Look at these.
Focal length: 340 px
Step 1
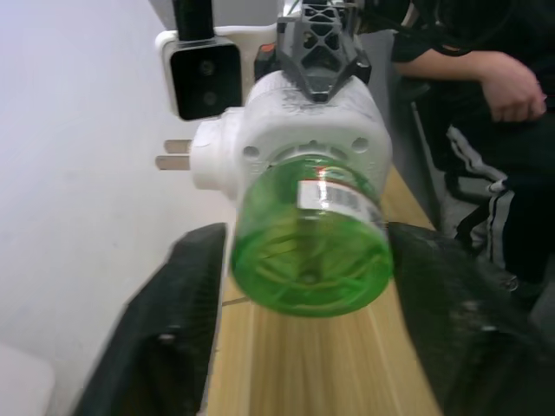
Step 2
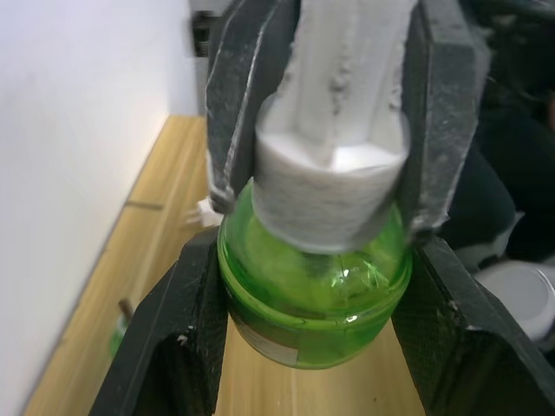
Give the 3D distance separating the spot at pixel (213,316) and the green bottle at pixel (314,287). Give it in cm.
around 2.0 cm
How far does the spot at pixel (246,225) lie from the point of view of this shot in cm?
around 6.6 cm
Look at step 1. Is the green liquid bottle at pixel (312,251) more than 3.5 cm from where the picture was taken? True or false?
true
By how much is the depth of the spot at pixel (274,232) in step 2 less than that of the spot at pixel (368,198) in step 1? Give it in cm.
3.5 cm
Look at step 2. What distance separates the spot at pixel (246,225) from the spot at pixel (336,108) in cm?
around 2.8 cm
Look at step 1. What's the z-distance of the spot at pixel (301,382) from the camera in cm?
around 32.0 cm
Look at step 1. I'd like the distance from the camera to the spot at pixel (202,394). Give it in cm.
around 7.0 cm
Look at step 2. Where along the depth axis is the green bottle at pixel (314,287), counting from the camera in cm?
around 6.2 cm
